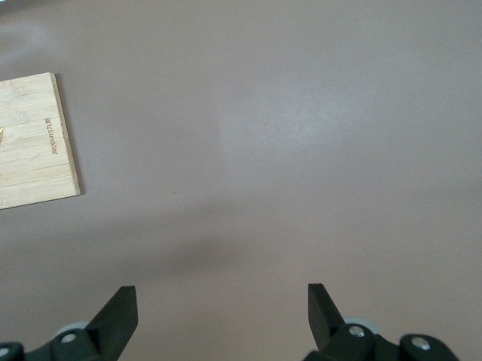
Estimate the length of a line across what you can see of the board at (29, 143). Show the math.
Physical size ≈ 23.4 cm
Edges: (17, 78), (40, 201)
Size in the image = √((40 − 17)² + (201 − 78)²) = 125 px
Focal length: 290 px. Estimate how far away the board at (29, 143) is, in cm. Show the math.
Distance from the camera = focal length × physical size ÷ size in the image = 290 × 23.4 ÷ 125 = 54.3 cm
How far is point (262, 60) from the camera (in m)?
0.54
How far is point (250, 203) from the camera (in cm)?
56.5
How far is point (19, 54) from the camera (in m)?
0.55
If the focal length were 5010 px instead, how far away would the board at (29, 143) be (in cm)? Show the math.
Distance from the camera = focal length × physical size ÷ size in the image = 5010 × 23.4 ÷ 125 = 937.9 cm
